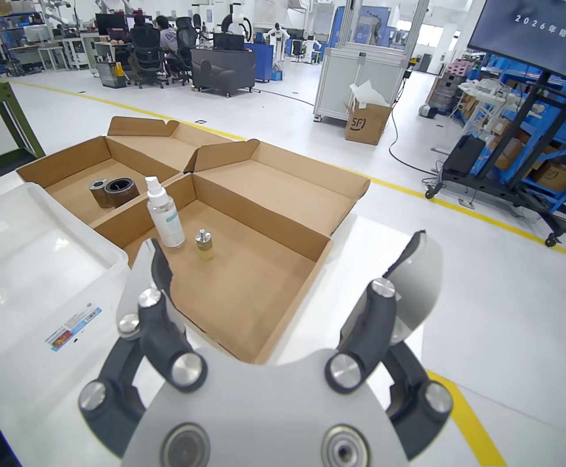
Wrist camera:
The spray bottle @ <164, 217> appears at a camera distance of 0.3 m.
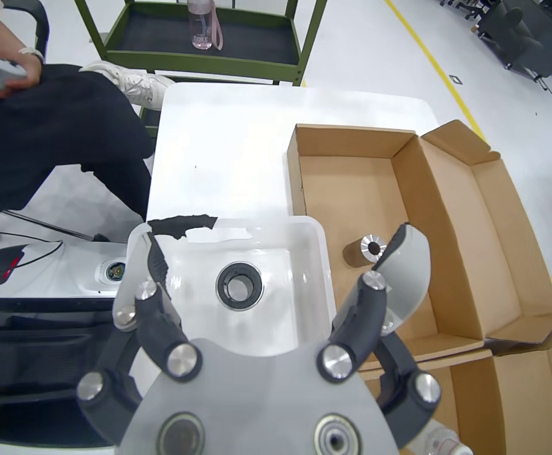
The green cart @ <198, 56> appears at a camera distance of 0.6 m.
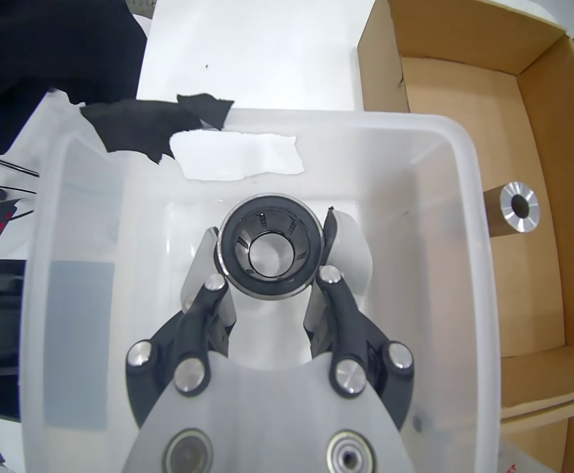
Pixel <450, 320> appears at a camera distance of 0.1 m.
